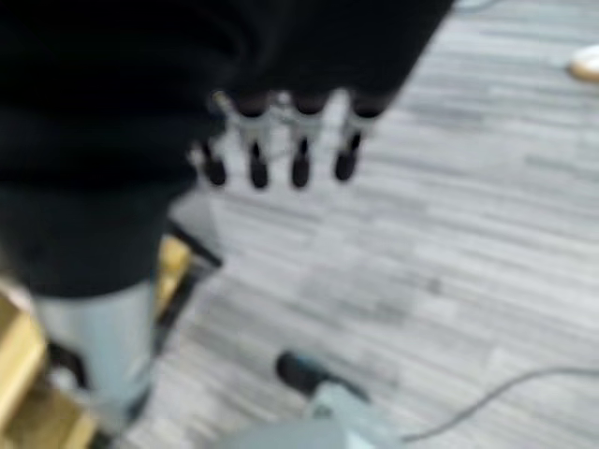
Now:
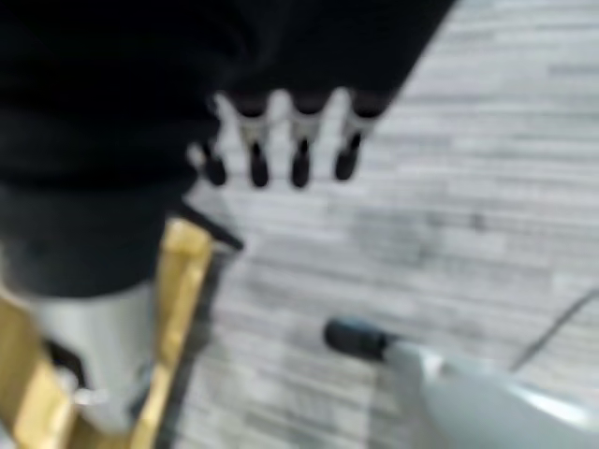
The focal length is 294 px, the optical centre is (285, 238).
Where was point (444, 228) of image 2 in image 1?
[403, 285]
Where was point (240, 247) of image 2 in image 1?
[218, 264]
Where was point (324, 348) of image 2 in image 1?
[273, 377]
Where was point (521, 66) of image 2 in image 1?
[502, 152]
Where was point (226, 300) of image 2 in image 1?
[195, 312]
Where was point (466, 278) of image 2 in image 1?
[414, 336]
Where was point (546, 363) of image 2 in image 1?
[470, 432]
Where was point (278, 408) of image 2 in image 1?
[217, 426]
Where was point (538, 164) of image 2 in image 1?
[499, 244]
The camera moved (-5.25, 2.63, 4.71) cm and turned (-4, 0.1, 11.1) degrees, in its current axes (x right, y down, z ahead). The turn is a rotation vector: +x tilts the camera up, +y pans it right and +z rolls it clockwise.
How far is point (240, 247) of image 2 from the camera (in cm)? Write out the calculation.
Same point in image 1: (218, 264)
Lens distortion: small
Without the rotation = (218, 264) rotated by (4, -0.1, -11.1) degrees = (222, 256)
Disparity in x = 222 - 240 = -18 px
Pixels from centre = 222 - 285 = -63 px
Depth = (focal length * move right - pixels from centre * move ahead) / disparity = (294 * (-5.25) - (-63) * 4.71) / (-18) = (-1543.5 - (-296.73)) / (-18) = -1246.77 / (-18) = 69.3 cm
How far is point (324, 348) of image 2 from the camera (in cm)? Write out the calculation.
Same point in image 1: (273, 377)
Lens distortion: small
Without the rotation = (273, 377) rotated by (4, -0.1, -11.1) degrees = (297, 353)
Disparity in x = 297 - 324 = -27 px
Pixels from centre = 297 - 285 = 12 px
Depth = (focal length * move right - pixels from centre * move ahead) / disparity = (294 * (-5.25) - 12 * 4.71) / (-27) = (-1543.5 - 56.52) / (-27) = -1600.02 / (-27) = 59.3 cm
